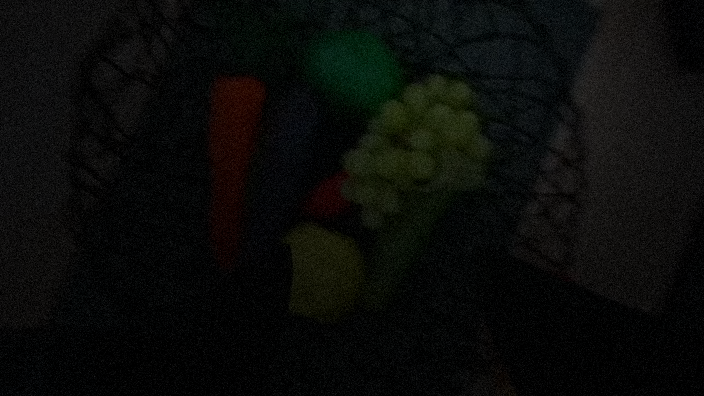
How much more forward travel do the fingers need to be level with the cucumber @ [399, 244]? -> 15.1 cm
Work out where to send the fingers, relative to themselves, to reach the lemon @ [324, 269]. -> Left: 3.0 cm, down: 6.9 cm, forward: 11.3 cm
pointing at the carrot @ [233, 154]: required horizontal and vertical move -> Left: 9.6 cm, up: 0.1 cm
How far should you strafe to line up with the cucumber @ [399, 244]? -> Right: 2.4 cm
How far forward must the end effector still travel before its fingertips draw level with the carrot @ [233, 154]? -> 15.1 cm
